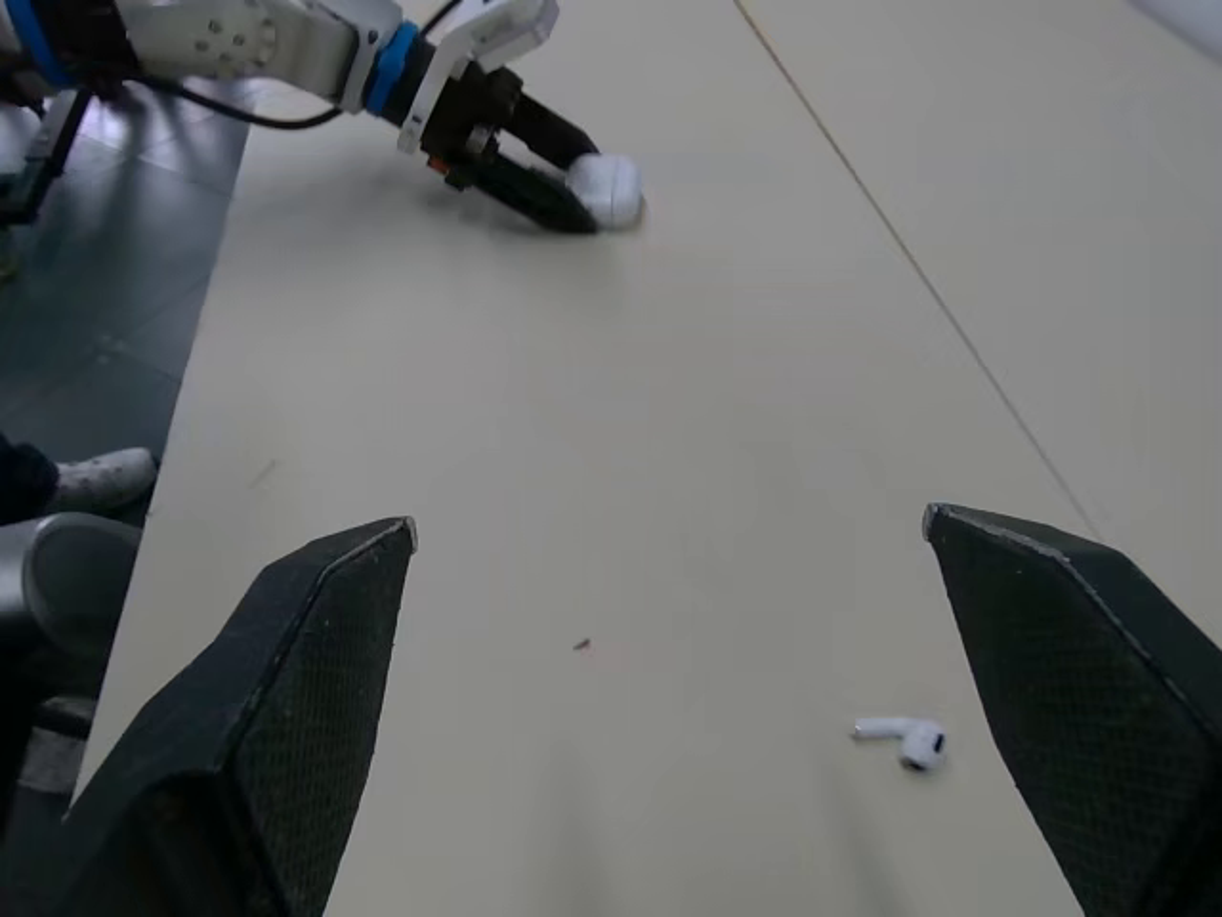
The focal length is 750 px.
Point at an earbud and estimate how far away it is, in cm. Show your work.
Position in the image: (604, 182)
Opposite edges: (573, 191), (640, 191)
Size in pixels = 640 - 573 = 67 px
True size: about 3.8 cm
Depth = focal length * true size / size in pixels = 750 * 3.8 / 67 = 42.5 cm
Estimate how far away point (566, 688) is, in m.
0.260
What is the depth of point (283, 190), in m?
0.433
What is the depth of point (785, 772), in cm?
24.6
